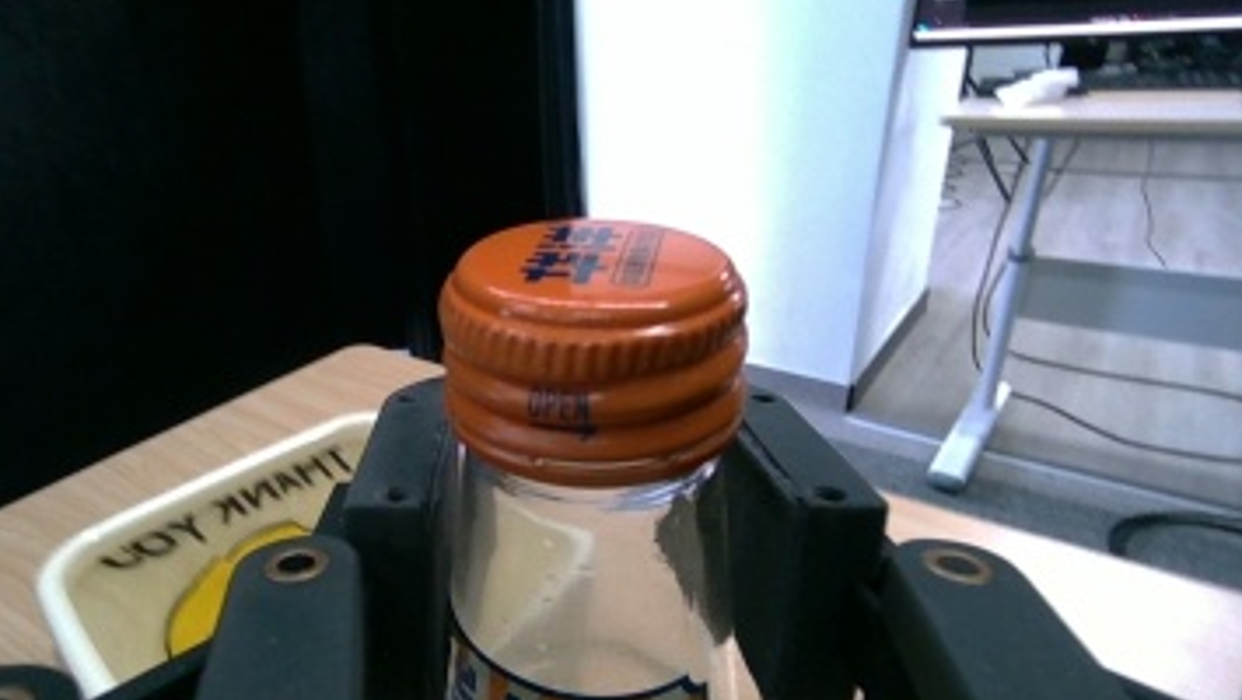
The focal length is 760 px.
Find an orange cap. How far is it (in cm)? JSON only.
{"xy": [593, 306], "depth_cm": 6.7}
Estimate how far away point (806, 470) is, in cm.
7.9
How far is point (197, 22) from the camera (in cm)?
132.5
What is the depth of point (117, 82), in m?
1.250
